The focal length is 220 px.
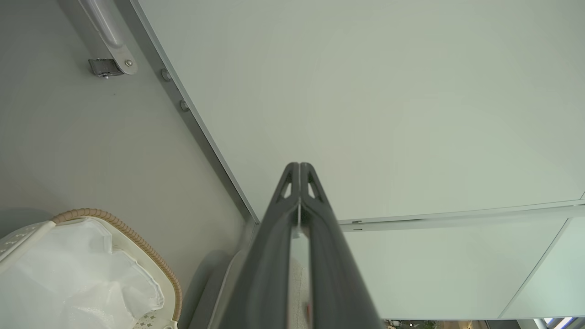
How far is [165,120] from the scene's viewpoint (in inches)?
25.12

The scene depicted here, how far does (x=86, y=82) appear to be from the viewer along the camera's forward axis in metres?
0.447

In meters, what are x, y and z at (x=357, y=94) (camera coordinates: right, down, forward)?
(0.162, -0.157, 0.563)

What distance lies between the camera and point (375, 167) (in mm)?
691

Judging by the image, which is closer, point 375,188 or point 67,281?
point 67,281

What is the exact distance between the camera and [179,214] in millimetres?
638

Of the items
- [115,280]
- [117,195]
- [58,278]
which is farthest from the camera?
[117,195]

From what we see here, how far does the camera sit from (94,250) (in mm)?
344

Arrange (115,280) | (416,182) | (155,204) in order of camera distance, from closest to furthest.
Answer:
(115,280), (155,204), (416,182)

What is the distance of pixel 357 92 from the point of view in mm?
561

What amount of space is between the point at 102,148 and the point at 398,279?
122.8 cm

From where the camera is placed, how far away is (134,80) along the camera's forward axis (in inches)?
21.87

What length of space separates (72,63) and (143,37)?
0.747ft

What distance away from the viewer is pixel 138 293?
0.411 meters

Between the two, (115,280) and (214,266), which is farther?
(214,266)

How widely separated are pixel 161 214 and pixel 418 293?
1224 mm

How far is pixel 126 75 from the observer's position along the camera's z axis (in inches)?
21.19

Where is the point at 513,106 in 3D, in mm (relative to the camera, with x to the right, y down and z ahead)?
(524, -119, 505)

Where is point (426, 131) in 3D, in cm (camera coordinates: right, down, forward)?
(35.6, -6.6, 58.9)

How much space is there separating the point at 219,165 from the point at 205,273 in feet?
1.226

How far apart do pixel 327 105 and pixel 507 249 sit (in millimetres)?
907

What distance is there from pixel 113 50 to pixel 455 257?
1290 mm

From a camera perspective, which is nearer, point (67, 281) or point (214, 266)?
point (67, 281)
